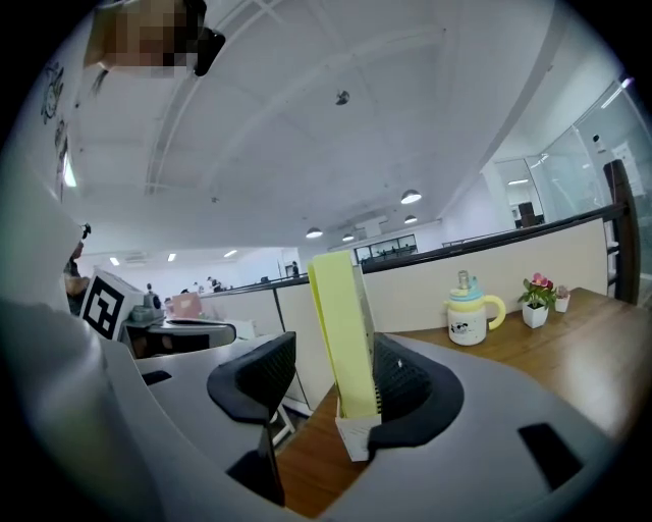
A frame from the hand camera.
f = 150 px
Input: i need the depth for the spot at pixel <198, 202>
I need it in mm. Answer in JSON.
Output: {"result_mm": 2727}
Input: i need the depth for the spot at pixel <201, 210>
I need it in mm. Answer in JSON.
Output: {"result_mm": 2916}
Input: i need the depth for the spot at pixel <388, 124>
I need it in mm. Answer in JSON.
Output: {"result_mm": 2328}
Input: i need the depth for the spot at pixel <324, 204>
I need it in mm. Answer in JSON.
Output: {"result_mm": 4872}
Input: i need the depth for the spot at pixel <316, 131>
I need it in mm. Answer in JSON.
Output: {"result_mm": 2340}
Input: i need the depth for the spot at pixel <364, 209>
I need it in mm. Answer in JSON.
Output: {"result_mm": 5596}
